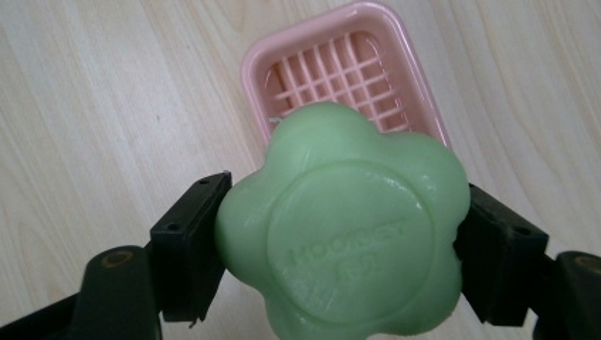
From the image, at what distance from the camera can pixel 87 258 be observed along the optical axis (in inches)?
7.32

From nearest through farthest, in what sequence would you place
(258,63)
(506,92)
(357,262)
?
(357,262) < (258,63) < (506,92)

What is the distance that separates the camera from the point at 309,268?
0.065 metres

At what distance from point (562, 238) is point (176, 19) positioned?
26.3 cm

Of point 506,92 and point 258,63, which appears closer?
point 258,63

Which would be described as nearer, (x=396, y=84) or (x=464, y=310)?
(x=396, y=84)

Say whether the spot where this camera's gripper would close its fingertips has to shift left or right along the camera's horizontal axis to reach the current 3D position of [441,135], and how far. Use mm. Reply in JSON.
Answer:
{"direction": "right", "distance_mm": 61}

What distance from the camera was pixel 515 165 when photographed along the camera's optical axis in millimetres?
181

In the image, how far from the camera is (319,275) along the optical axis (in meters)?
0.065

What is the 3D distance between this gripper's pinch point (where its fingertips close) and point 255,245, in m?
0.049

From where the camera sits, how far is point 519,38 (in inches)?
7.01

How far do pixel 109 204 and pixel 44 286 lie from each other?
2.55 inches

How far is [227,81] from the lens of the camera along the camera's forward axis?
0.183m

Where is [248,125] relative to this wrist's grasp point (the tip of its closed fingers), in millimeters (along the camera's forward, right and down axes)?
(71, -39, -33)

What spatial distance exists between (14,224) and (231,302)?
0.140 m

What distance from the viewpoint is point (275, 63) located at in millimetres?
158

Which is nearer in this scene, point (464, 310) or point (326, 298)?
point (326, 298)

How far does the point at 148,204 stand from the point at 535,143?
0.232 metres

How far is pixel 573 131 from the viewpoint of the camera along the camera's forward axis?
17.9 cm

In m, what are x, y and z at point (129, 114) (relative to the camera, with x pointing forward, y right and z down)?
(0.184, -0.102, -0.033)

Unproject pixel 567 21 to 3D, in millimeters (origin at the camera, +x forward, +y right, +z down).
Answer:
(177, 155, -85)

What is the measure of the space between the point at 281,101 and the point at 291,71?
0.056 feet

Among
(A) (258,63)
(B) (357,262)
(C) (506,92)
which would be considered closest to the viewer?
(B) (357,262)

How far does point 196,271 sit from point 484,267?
6.6cm

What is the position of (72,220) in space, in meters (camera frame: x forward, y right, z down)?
(0.185, -0.138, 0.031)

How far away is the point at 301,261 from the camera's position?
0.215 feet

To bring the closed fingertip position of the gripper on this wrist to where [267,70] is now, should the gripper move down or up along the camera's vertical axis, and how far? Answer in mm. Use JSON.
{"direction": "up", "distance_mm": 57}
